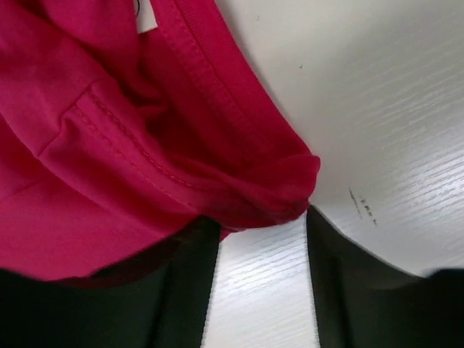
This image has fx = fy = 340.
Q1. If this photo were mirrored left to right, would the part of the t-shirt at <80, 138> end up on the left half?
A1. no

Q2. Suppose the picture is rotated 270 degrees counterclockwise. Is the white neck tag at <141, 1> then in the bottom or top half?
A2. top

